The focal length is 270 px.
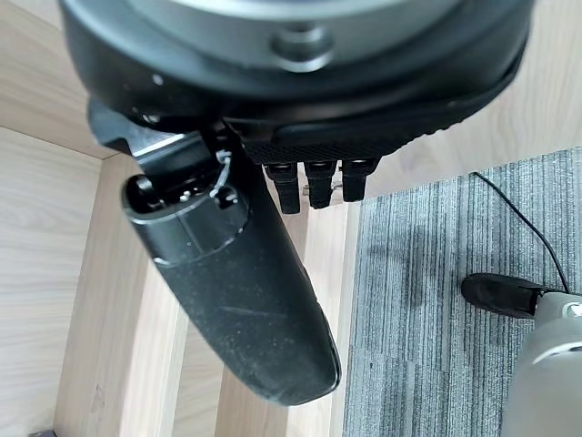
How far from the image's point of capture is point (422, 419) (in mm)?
570

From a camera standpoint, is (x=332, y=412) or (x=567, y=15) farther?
(x=332, y=412)

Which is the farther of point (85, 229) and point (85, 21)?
point (85, 229)

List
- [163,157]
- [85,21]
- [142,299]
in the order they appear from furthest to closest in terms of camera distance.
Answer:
[142,299] → [163,157] → [85,21]

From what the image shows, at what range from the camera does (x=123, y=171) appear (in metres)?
0.48

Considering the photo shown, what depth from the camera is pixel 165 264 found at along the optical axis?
0.231 ft

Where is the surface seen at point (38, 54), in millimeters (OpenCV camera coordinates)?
(-216, -148, 231)

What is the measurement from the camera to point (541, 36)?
0.730 feet

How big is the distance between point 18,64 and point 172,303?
276 millimetres

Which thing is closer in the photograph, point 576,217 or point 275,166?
point 275,166

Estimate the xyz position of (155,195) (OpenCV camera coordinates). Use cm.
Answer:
(-3.5, -0.8, 7.2)

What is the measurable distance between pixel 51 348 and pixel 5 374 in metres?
0.07

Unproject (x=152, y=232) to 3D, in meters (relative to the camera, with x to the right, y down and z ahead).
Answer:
(-0.033, 0.001, 0.066)

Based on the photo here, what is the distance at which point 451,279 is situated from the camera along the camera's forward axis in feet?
1.90

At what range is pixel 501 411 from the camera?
50.2 cm

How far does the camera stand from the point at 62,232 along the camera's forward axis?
495 mm

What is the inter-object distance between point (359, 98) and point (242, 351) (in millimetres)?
78

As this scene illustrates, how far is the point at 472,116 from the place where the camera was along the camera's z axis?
330mm

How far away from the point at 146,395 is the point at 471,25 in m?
0.41

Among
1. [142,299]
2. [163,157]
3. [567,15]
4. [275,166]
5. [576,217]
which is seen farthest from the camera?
[576,217]

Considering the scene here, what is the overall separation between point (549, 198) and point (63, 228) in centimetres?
89.7

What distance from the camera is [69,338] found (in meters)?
0.49

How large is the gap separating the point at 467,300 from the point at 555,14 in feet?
1.64
